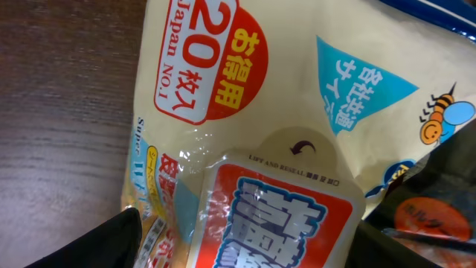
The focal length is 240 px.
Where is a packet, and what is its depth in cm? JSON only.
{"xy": [303, 94], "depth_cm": 6.9}
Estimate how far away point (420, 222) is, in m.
0.088
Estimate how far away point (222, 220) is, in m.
0.082
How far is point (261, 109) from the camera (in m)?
0.069
